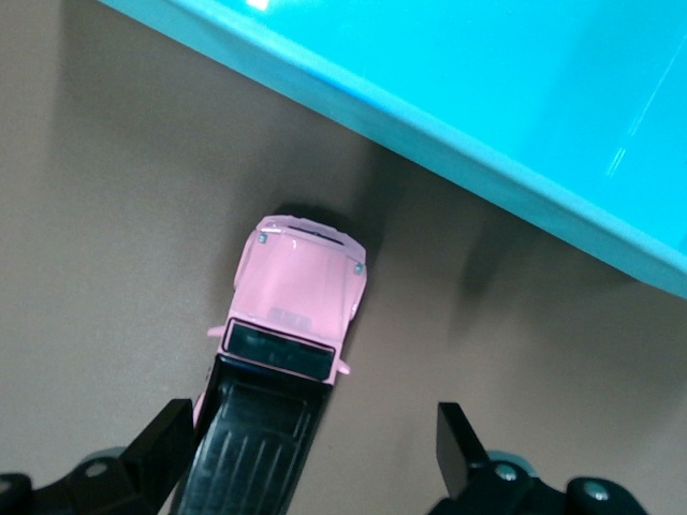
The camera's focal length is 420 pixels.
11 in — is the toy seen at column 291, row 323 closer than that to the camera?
yes
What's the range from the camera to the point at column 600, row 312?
Maybe 20.0 cm.
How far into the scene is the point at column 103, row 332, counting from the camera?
Depth: 18.3 cm.
